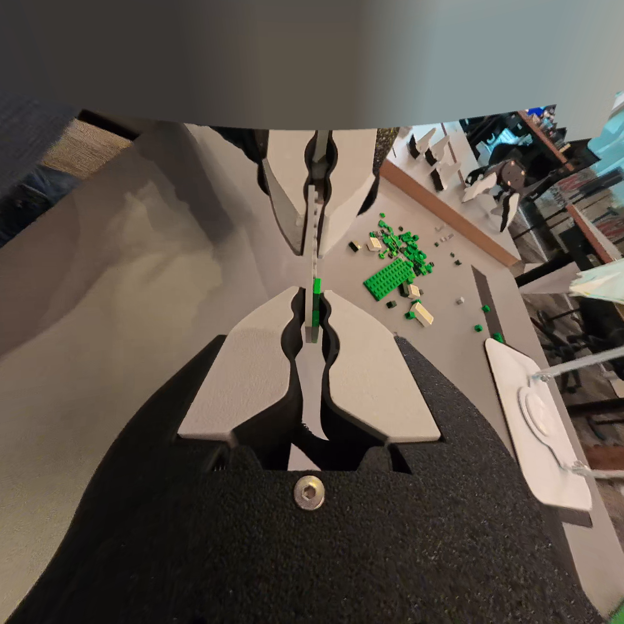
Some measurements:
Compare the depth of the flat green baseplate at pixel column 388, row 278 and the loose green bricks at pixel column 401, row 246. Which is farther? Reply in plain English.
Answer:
It's the loose green bricks.
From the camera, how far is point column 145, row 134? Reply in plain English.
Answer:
It's 27.2 cm away.
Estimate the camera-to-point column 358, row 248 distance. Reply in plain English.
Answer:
Close to 35.9 cm.
